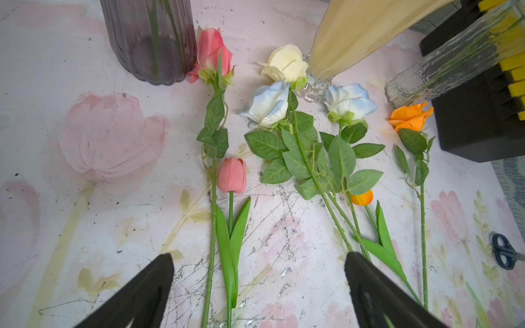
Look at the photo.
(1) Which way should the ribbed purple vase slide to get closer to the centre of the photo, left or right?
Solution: right
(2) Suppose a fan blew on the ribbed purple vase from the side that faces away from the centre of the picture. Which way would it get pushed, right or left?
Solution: right
